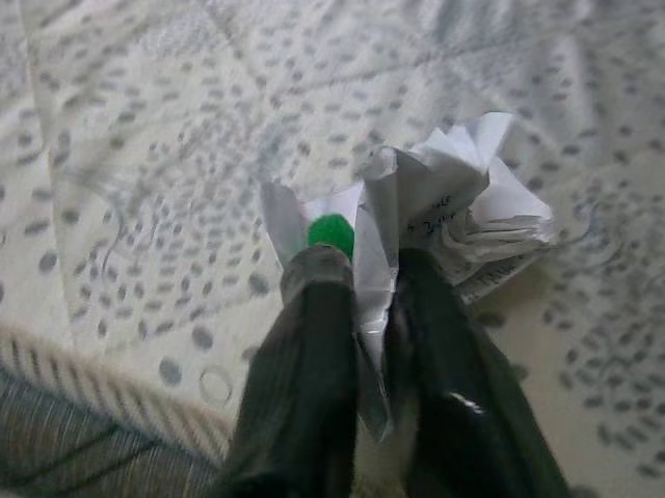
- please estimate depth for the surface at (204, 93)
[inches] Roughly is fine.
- 8 in
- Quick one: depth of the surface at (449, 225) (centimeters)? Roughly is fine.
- 12 cm
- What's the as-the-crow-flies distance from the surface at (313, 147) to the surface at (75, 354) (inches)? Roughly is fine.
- 4 in
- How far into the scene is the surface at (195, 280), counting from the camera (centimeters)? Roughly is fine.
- 14 cm
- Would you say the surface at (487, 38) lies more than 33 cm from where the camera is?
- nope
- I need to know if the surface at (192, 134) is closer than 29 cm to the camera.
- yep
